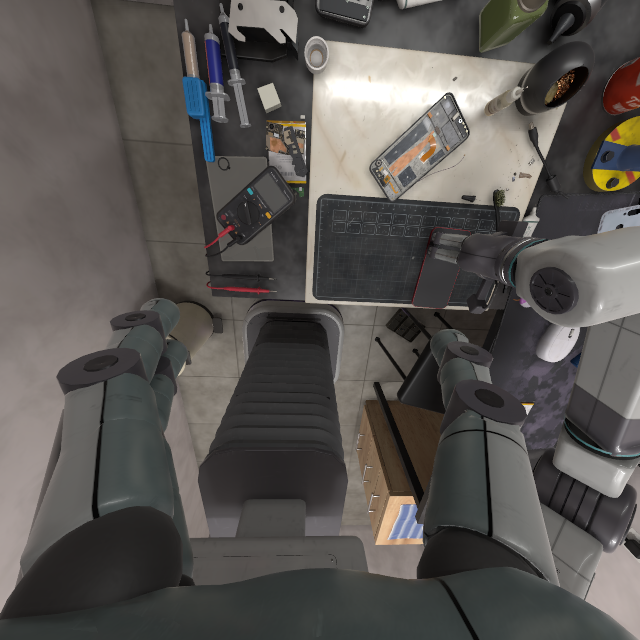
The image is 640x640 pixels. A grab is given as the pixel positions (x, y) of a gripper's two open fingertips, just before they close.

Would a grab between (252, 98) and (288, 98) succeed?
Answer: Yes

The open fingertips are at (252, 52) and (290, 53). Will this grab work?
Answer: No

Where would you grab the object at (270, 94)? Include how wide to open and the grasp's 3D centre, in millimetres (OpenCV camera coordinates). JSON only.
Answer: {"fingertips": [[256, 104], [285, 90]], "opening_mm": 49, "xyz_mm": [-75, -338, 360]}

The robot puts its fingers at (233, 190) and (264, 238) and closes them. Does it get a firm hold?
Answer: Yes

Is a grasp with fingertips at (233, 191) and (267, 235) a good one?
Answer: Yes

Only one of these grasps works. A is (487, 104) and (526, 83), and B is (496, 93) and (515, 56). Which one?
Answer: A

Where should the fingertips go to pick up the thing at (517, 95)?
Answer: [[498, 115], [516, 80]]

